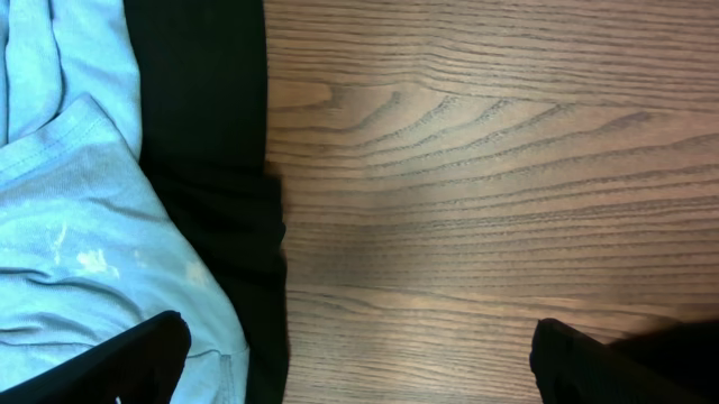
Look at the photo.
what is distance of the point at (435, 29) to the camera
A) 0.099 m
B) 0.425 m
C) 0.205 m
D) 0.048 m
C) 0.205 m
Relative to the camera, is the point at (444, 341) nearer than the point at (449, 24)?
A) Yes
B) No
B) No
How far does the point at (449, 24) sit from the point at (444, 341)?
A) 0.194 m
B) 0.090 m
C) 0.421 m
A) 0.194 m
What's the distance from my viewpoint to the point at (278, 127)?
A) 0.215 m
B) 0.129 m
A) 0.215 m
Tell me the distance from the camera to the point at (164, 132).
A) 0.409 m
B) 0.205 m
B) 0.205 m
